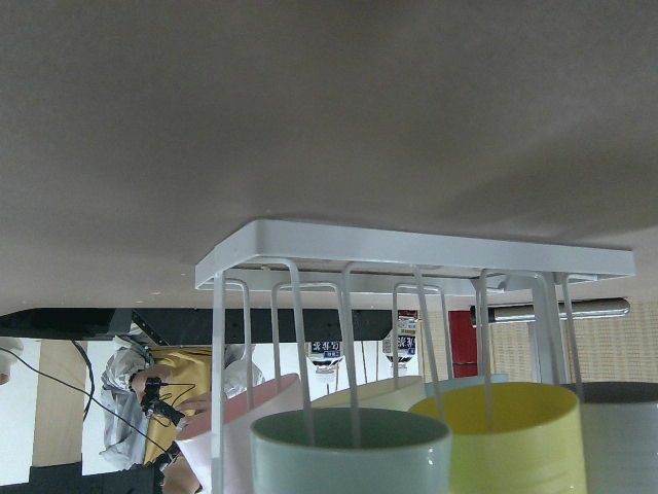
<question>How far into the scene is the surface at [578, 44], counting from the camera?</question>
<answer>80 millimeters.</answer>
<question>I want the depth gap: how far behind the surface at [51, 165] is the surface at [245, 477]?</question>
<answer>It's 112 millimeters deeper.</answer>
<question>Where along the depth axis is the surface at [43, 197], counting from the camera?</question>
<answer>It's roughly 152 millimeters from the lens.</answer>
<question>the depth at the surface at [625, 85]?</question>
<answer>Maybe 93 millimeters.</answer>
